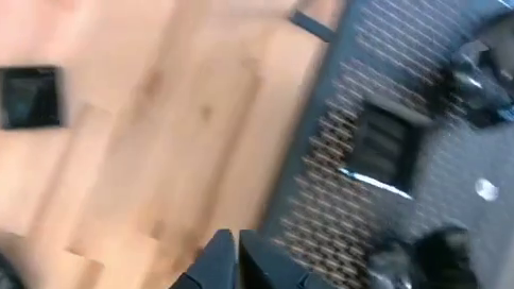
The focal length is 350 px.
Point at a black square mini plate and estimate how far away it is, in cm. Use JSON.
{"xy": [29, 85], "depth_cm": 34.6}
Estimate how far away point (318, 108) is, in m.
0.261
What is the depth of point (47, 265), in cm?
36.1
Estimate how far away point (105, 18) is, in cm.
36.9
